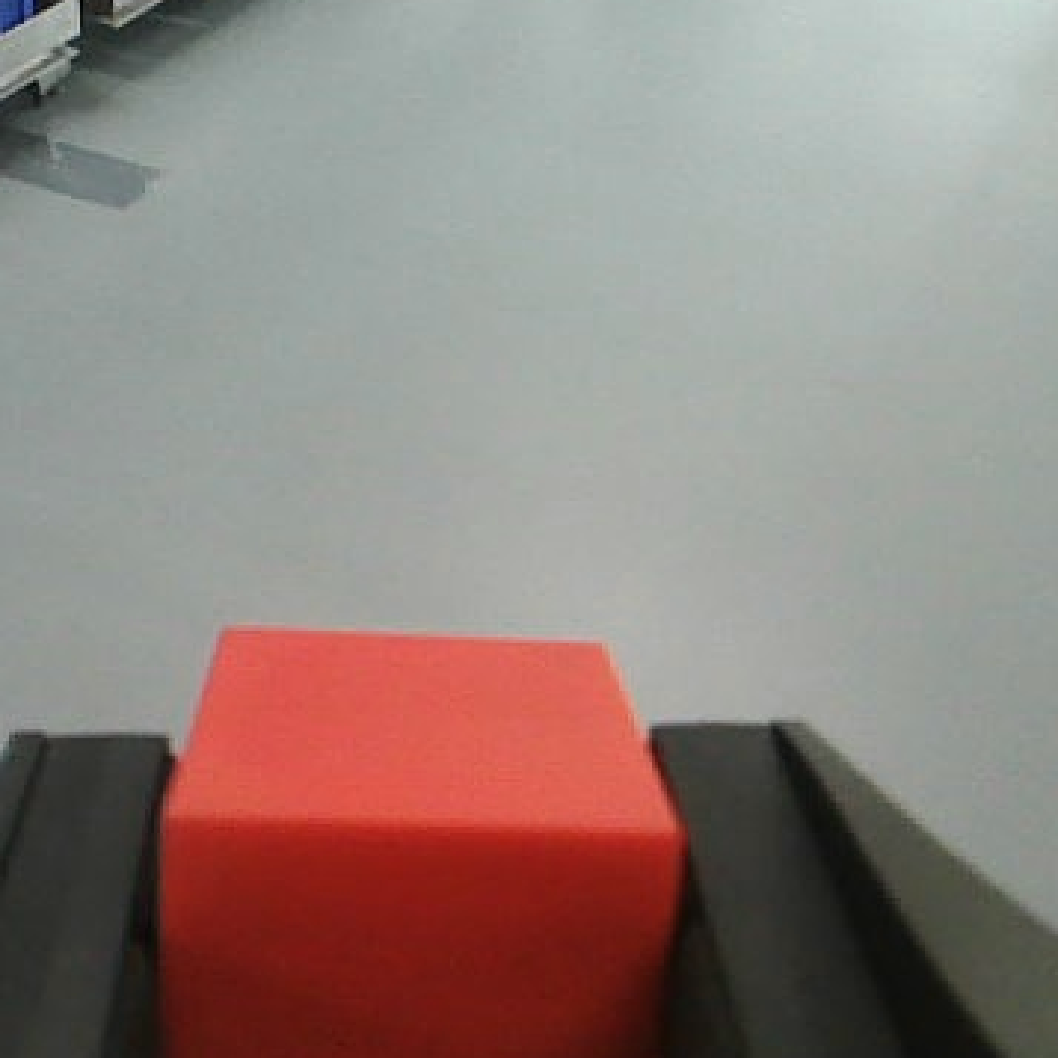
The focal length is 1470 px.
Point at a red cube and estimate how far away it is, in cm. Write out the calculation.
Location: (419, 846)
Edges: (161, 909), (674, 909)
Size in pixels = 674 - 161 = 513 px
Actual size ≈ 3.4 cm
Depth = focal length × actual size / size in pixels = 1470 × 3.4 / 513 = 9.7 cm
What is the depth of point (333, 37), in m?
2.702
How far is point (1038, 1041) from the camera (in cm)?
7.6
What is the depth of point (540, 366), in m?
1.801
